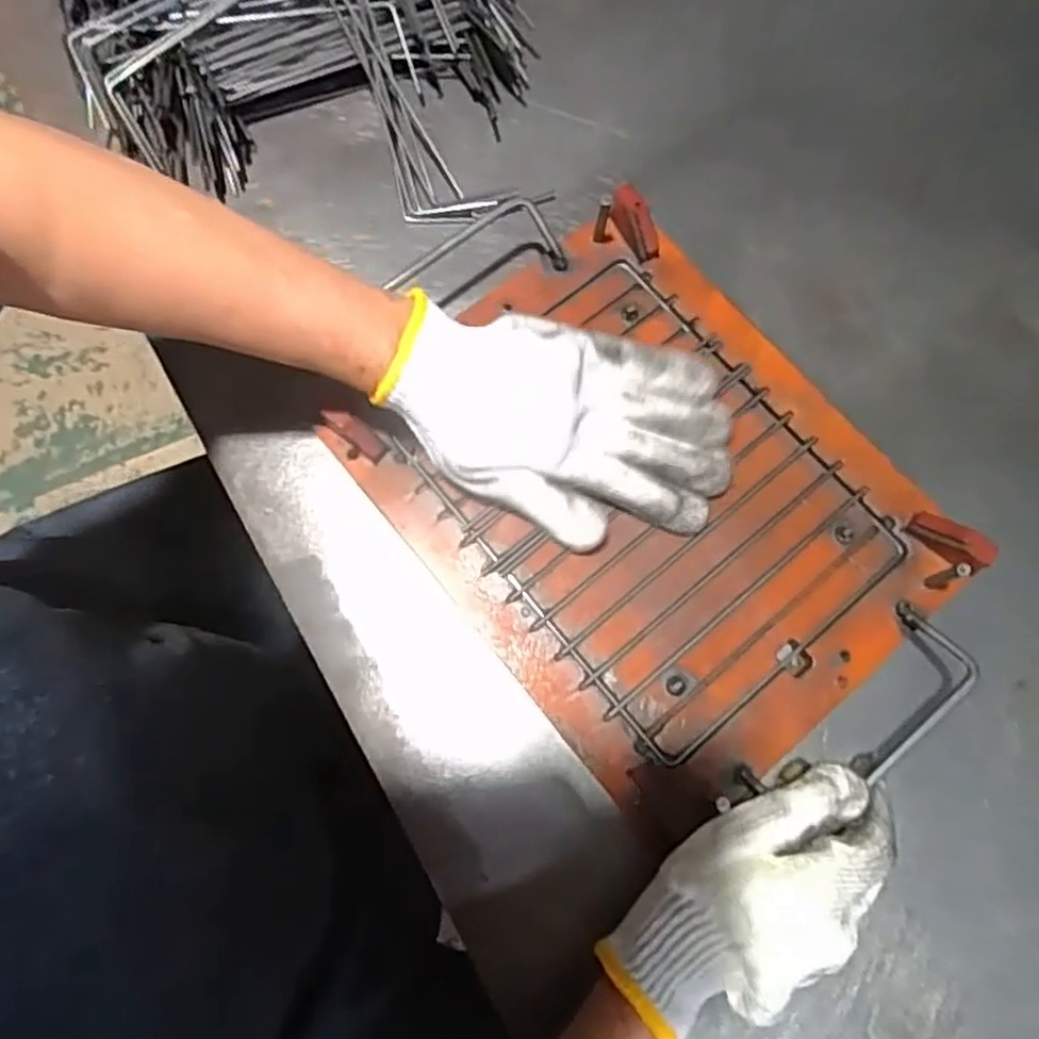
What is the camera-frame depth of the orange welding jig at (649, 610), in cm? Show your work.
Opposite edges: (490, 289), (885, 774)
True size parallel to the image plane ≈ 34.9 cm
Size in pixels = √((885 - 490)² + (774 - 289)²) = 625 px
Focal length ≈ 740 px
Distance from the camera = focal length × true size / size in pixels = 740 × 34.9 / 625 = 41.3 cm
